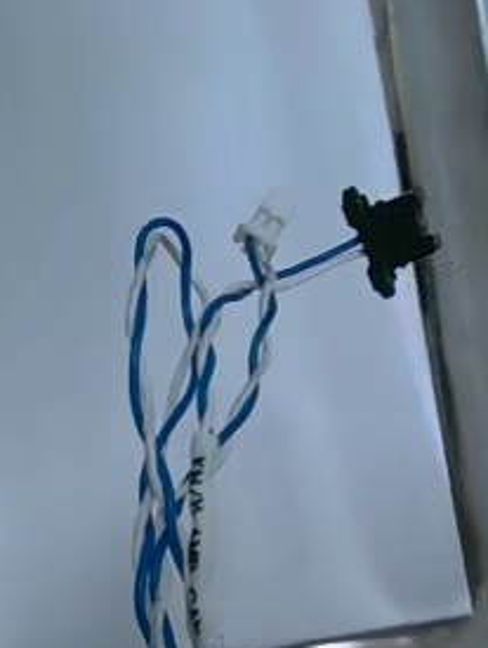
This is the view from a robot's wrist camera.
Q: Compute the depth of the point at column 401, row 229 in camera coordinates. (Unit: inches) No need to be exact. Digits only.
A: 8
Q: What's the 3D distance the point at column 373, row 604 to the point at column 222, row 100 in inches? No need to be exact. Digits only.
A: 5
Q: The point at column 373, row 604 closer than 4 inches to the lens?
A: no
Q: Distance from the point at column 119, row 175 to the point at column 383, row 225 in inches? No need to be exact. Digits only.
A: 2
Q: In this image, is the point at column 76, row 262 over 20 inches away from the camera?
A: no
